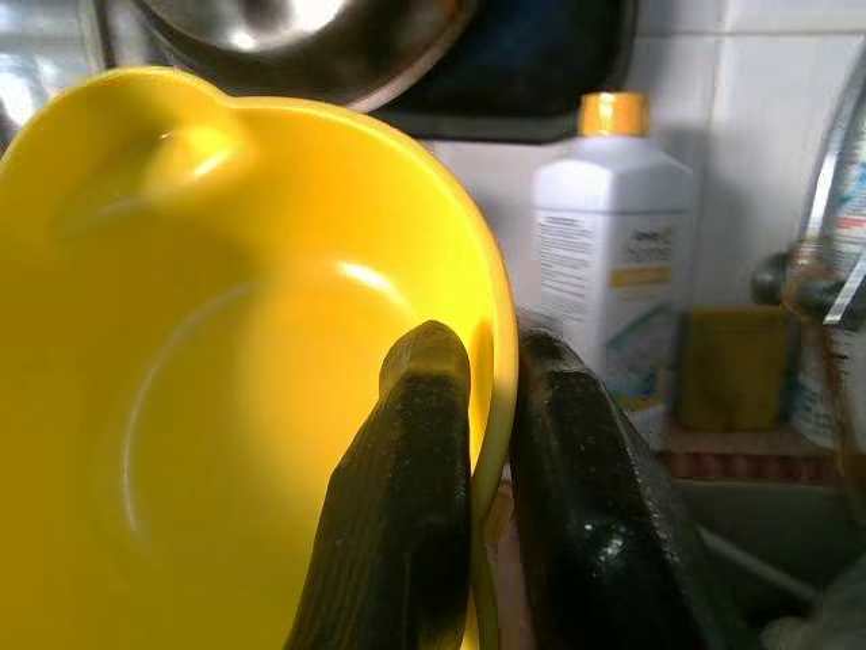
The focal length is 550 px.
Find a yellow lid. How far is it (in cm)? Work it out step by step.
Position in the image: (609, 114)
Opposite edges: (579, 114), (647, 114)
Apparent size = 647 − 579 = 68 px
True size ≈ 3.9 cm
Distance = focal length × true size / apparent size = 550 × 3.9 / 68 = 31.5 cm
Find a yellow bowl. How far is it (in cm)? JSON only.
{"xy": [218, 257], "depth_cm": 14.9}
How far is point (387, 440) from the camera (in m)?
0.065
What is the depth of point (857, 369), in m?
0.342
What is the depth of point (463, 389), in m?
0.075
